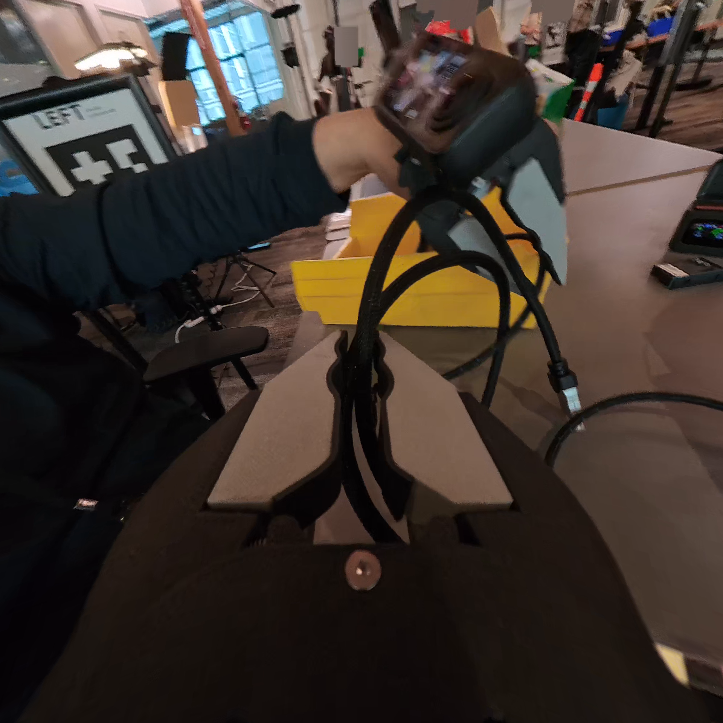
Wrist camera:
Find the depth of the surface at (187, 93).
Around 190.5 centimeters
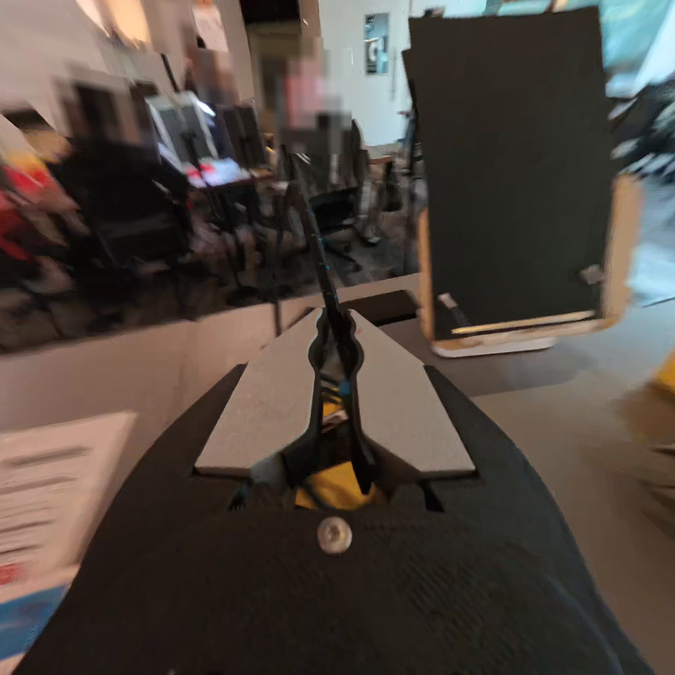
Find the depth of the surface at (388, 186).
Around 224.0 centimeters
